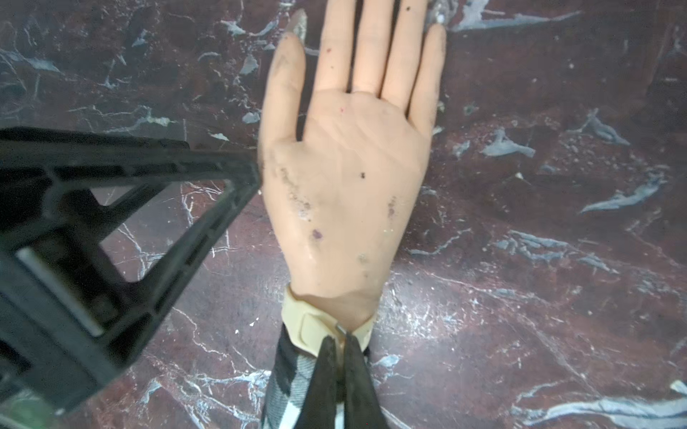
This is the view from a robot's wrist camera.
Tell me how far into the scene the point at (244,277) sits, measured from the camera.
Close to 18.1 cm.
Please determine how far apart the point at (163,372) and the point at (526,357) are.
~27.5 cm
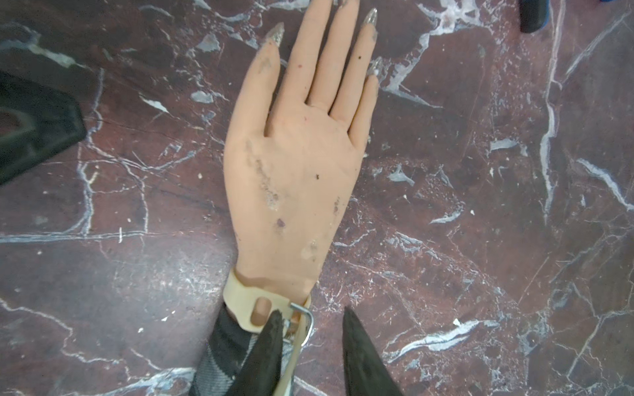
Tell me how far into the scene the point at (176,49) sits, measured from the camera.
Close to 13.9 cm.
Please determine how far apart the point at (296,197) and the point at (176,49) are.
~11.6 cm
